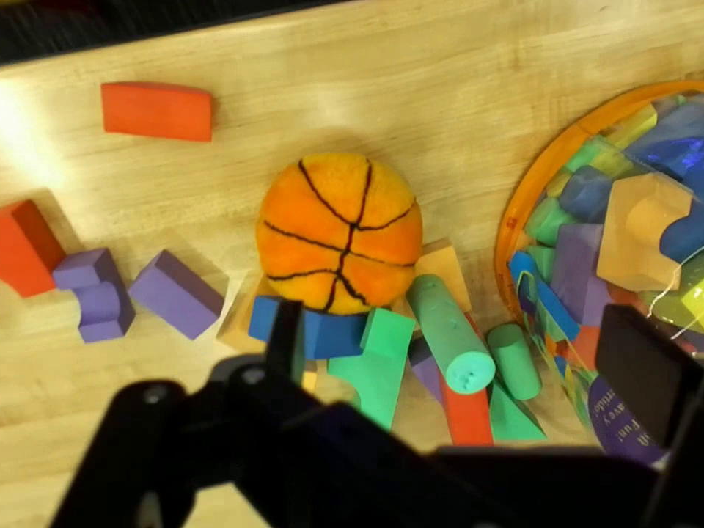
<question>How far from the camera would you say the spot at (48,504) is?
A: 62.2cm
B: 136.0cm</question>
<answer>A: 62.2cm</answer>
<question>I want to know how far the spot at (641,334) is from the camera.
A: 13.7cm
B: 22.2cm</question>
<answer>A: 13.7cm</answer>
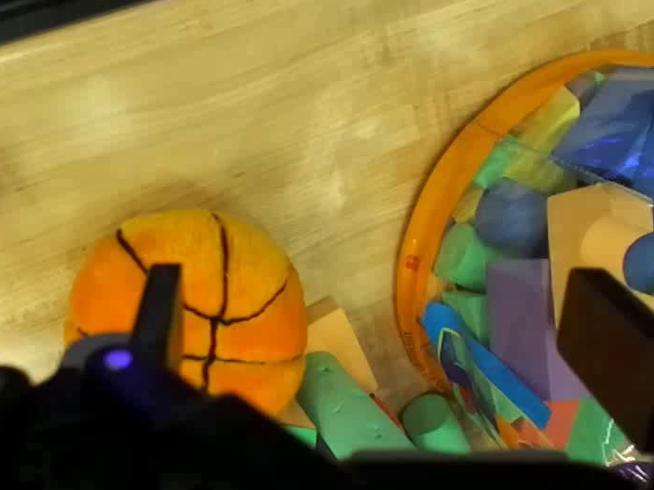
<question>How far from the camera would you say the spot at (114,180) is?
A: 190.4cm
B: 87.2cm
C: 40.0cm</question>
<answer>C: 40.0cm</answer>
<question>I want to know how far the spot at (574,102) is from the camera.
A: 80.5cm
B: 43.6cm
C: 23.6cm</question>
<answer>B: 43.6cm</answer>
